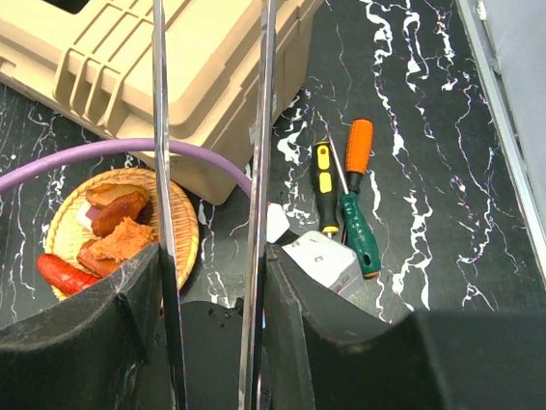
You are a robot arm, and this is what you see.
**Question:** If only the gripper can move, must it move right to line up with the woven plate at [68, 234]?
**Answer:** No

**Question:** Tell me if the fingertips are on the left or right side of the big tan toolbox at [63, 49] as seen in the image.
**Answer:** right

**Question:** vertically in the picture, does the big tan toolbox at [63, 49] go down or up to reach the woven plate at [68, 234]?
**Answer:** down

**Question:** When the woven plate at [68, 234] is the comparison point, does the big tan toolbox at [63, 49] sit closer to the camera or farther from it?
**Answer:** closer

